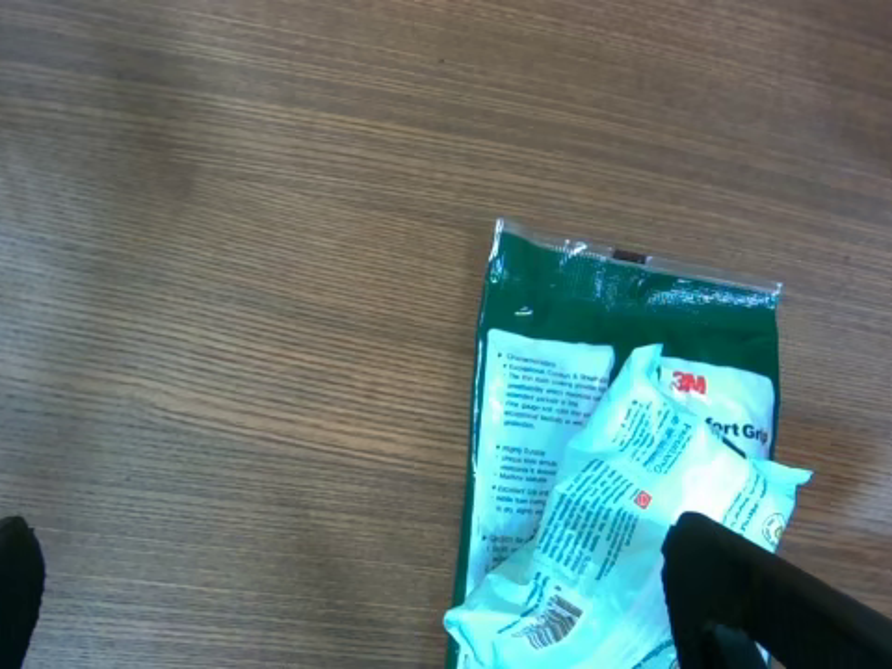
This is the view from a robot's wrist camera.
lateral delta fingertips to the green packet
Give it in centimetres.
right: 9.3
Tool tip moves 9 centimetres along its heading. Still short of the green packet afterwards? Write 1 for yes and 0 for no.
1
